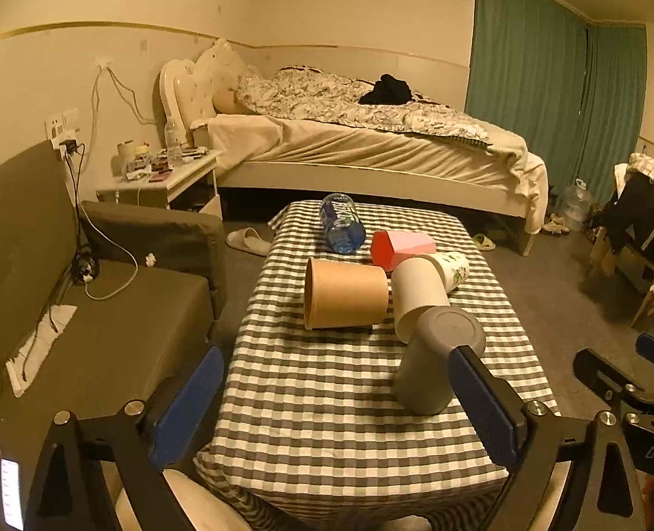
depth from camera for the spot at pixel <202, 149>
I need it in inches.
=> 45 inches
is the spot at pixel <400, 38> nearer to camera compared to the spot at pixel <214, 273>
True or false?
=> false
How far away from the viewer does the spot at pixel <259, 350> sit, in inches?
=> 13 inches
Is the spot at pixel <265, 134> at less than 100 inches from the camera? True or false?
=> true
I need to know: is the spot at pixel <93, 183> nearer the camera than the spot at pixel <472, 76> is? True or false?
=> true
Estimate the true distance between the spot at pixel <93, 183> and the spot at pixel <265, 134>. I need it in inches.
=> 33 inches
